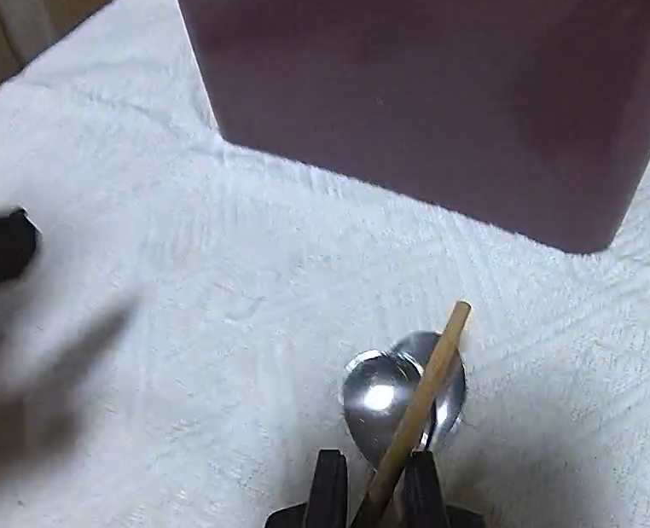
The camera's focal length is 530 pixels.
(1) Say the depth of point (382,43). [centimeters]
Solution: Point (382,43) sits about 15.1 cm away.
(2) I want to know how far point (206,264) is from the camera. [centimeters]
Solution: That's 18.9 cm.
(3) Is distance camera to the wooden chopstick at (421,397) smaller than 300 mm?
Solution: Yes.
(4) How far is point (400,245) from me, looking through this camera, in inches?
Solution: Its depth is about 7.2 in.
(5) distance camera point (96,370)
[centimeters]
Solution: Somewhere near 16.7 cm.
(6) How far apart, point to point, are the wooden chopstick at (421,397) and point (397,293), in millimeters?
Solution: It comes to 46 mm.
